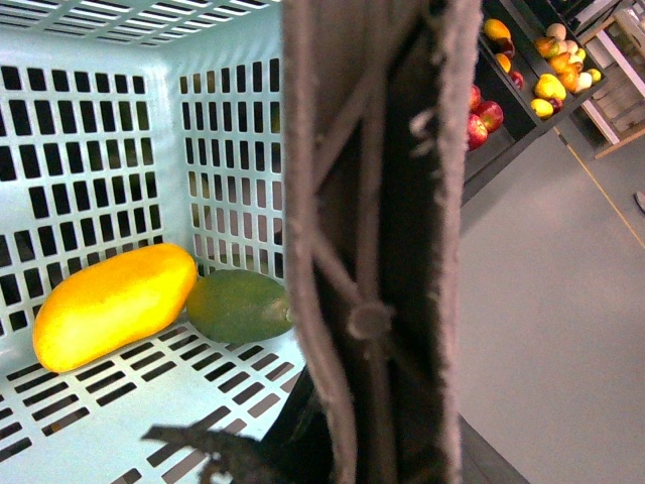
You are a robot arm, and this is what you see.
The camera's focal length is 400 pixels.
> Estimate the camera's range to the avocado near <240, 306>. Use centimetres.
Roughly 28.7 cm
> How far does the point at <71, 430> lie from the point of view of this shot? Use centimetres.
Roughly 22.4 cm
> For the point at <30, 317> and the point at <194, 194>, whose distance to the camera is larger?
The point at <194, 194>
